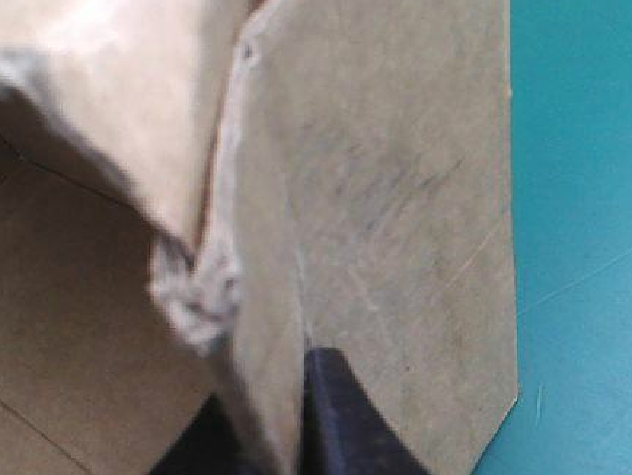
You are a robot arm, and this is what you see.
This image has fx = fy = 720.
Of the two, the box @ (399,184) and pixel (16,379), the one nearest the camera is the box @ (399,184).
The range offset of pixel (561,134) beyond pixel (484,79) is 16.3 centimetres.
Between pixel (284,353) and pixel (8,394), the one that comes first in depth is pixel (284,353).
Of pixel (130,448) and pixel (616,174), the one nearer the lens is pixel (130,448).
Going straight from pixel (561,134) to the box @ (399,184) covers 19.7 centimetres.
